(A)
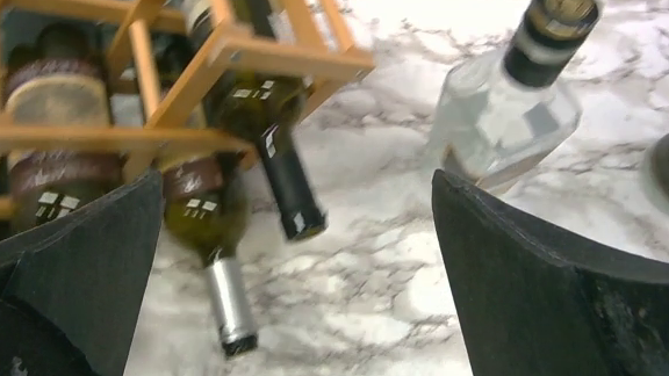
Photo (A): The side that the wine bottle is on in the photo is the left.
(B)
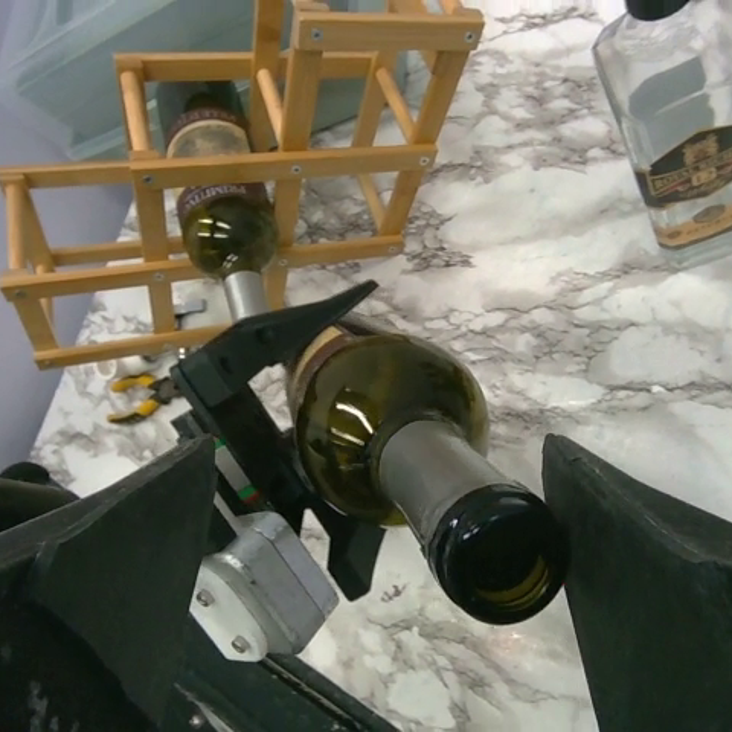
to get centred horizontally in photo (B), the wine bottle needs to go right.
